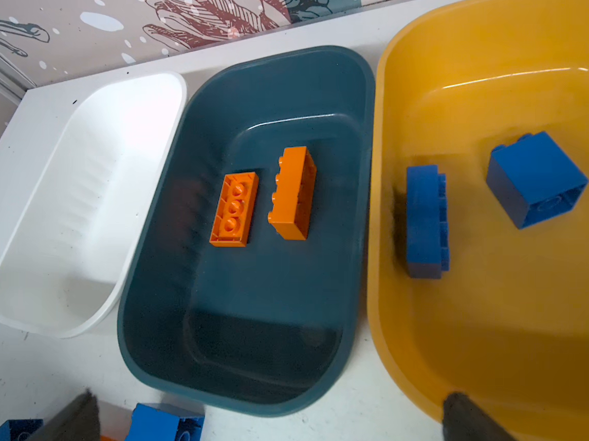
With only leftward moves allowed in the camera's view, which of the small blue lego at pixel (x=165, y=430) or the small blue brick at pixel (x=535, y=180) should be moved to close the gap between them?
a. the small blue lego
b. the small blue brick

b

If the arm picks up the small blue lego at pixel (x=165, y=430) and sets it down on the small blue brick at pixel (x=535, y=180), is its sideways motion in the image rightward?
a. yes
b. no

a

